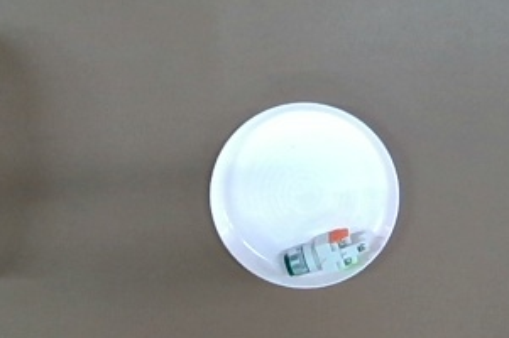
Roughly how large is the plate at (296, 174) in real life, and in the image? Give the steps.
True size ≈ 18.6 cm
Edges: (210, 196), (399, 196)
Apparent size = 399 − 210 = 189 px
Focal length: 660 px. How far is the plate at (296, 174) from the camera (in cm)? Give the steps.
Depth = focal length × true size / apparent size = 660 × 18.6 / 189 = 65.0 cm
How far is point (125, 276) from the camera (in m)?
0.67
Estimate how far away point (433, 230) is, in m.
0.66
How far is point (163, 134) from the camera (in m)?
0.65
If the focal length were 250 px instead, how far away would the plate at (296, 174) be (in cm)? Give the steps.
Depth = focal length × true size / apparent size = 250 × 18.6 / 189 = 24.6 cm
